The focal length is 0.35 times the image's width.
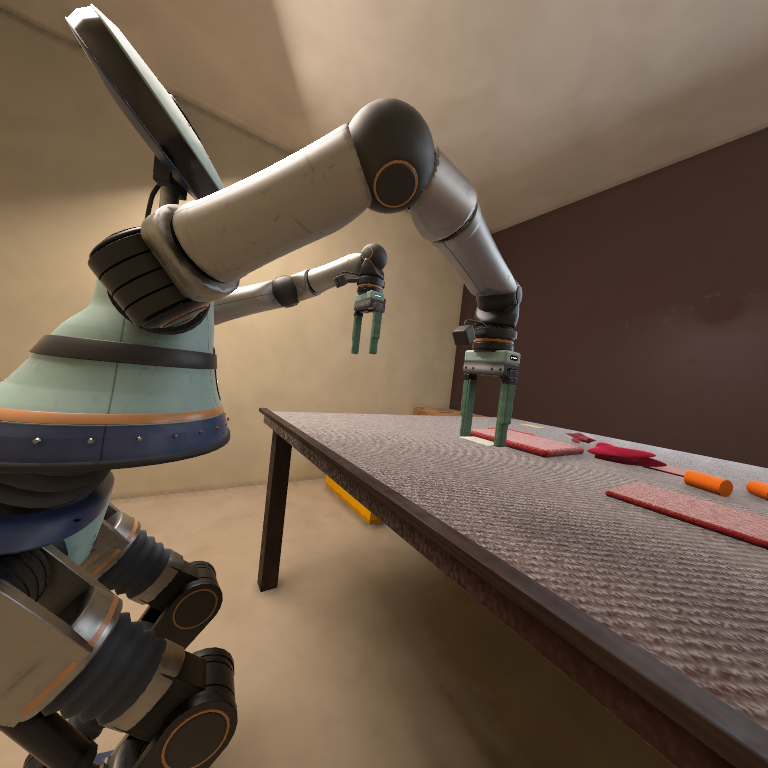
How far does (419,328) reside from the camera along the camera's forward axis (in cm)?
319.3

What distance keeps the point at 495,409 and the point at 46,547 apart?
119.56 inches

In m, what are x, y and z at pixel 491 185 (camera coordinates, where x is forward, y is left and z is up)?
(2.458, -0.869, 1.605)

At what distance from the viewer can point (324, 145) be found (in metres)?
0.266

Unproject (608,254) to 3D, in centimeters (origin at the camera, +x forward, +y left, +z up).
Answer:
(230.9, -170.6, 98.4)

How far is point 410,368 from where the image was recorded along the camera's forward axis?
317.1 centimetres

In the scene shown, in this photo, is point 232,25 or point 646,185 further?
point 646,185

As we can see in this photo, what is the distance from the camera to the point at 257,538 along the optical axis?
5.524ft

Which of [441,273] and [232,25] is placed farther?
[441,273]

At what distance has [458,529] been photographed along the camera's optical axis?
0.443 m

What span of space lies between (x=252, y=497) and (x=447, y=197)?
236.0 cm

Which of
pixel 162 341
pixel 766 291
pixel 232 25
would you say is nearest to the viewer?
pixel 162 341

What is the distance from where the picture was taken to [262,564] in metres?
1.298

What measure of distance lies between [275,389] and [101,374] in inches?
81.96

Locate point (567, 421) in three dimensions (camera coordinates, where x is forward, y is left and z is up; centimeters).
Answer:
(245.8, -148.4, -30.3)

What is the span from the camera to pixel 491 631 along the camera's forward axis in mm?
1220

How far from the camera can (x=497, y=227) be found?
3.087 m

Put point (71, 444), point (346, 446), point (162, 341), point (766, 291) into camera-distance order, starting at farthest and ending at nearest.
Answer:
point (766, 291) > point (346, 446) > point (162, 341) > point (71, 444)

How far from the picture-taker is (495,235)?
318.5 centimetres

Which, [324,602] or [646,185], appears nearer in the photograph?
[324,602]

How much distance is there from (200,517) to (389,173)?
2167mm

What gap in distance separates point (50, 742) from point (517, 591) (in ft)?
2.138

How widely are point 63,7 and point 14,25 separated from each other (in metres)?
0.323
